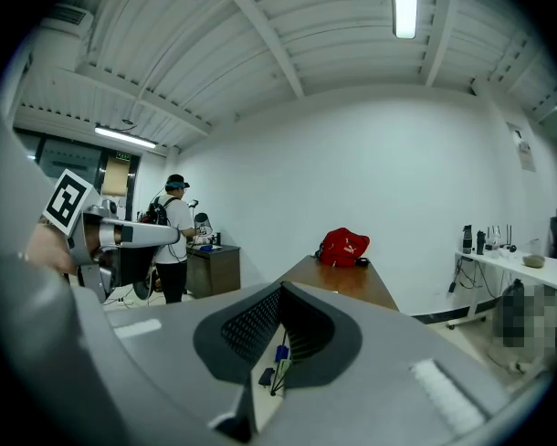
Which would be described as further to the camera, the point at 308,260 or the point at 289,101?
the point at 289,101

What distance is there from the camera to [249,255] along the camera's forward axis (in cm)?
163.7

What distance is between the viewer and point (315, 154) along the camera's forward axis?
4.236ft

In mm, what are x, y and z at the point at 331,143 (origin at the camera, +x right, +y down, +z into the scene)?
(526, -808, 1218)

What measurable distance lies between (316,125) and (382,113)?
0.720 meters

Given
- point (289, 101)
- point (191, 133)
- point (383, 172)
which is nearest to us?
point (383, 172)

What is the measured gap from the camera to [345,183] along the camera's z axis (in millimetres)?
1165

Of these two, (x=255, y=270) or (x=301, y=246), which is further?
(x=255, y=270)

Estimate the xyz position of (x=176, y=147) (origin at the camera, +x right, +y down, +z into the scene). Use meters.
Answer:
(-2.451, -1.773, 2.636)

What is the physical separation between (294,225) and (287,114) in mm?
1369

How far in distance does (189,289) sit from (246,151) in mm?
2049

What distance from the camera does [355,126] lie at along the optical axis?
109.7 cm

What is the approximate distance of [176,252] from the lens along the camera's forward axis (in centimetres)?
102.6

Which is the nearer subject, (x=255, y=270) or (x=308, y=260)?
(x=308, y=260)

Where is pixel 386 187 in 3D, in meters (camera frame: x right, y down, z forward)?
(0.949, -0.306, 0.997)

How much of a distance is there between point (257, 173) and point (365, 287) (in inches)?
61.04

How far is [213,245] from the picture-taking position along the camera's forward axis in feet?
5.752

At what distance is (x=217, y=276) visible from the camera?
140.5 cm

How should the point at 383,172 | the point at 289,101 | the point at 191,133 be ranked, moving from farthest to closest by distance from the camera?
the point at 191,133 → the point at 289,101 → the point at 383,172

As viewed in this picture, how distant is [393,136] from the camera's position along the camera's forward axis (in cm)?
93.8

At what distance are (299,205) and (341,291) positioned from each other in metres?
0.932

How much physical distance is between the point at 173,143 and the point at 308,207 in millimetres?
3298

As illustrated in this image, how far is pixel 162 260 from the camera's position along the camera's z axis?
3.129 ft
